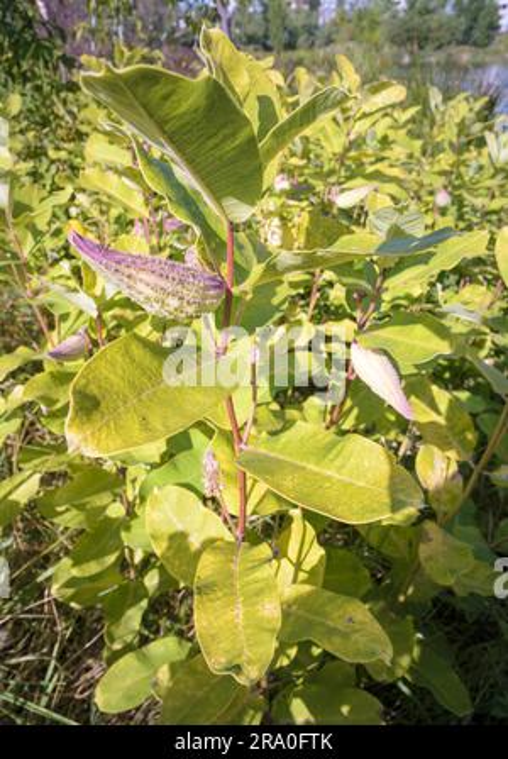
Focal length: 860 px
> How long is the pink-tinged seed pod at x=154, y=280 from one end to the other (inches)?
3.7
> open gripper how much for the pink-tinged seed pod at x=154, y=280 (inches)?
1.3
> Verify: width of the pale green leaf at x=332, y=473 > 2.8 in?
no
